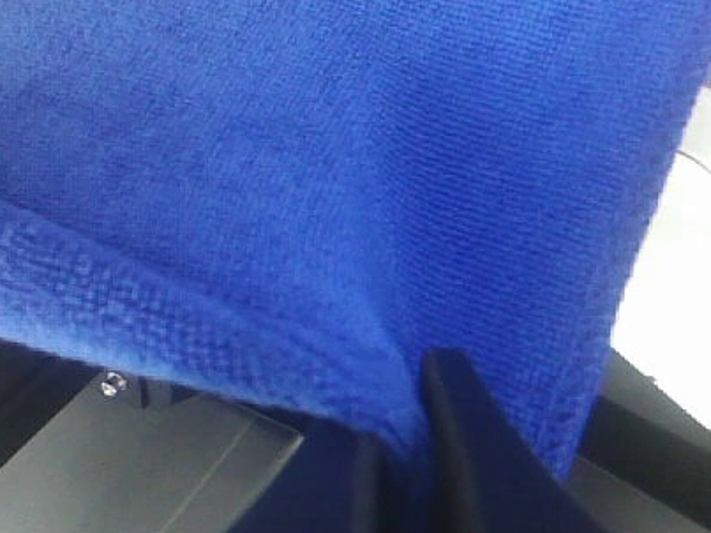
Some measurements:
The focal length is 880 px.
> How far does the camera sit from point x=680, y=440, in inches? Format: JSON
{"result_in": 11.7}
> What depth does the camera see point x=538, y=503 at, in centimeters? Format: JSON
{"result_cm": 8.2}
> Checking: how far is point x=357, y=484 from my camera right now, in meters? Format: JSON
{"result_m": 0.086}
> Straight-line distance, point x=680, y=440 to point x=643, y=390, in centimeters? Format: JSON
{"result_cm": 2.2}
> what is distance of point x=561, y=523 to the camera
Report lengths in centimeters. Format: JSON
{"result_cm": 7.8}
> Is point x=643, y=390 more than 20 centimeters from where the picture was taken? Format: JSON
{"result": true}
